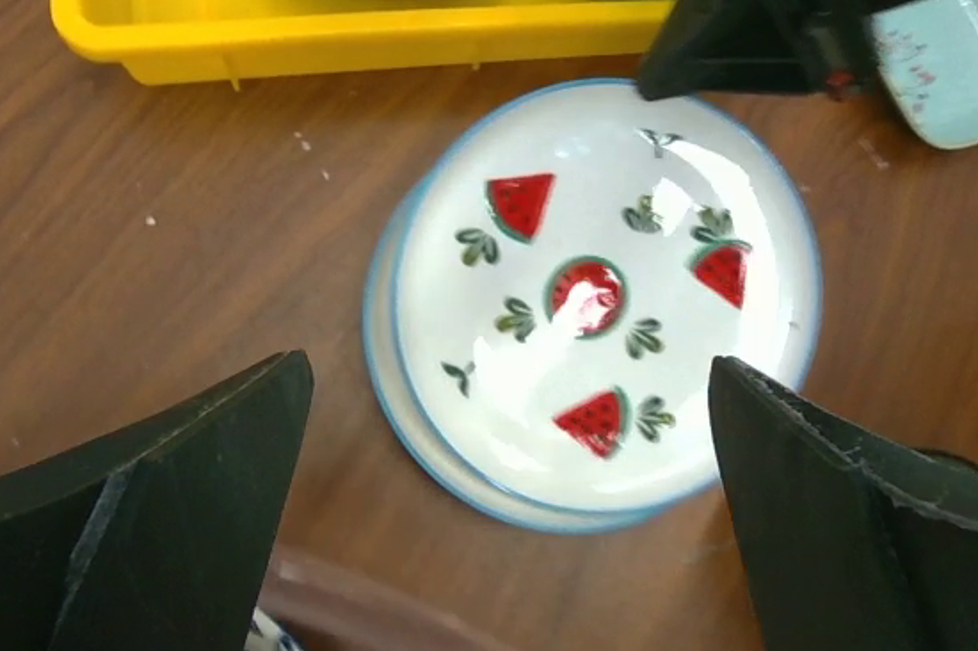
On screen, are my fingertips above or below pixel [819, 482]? above
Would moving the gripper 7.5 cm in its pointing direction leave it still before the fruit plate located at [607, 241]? yes
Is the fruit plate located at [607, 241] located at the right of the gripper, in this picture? yes
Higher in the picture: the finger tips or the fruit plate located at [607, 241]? the fruit plate located at [607, 241]
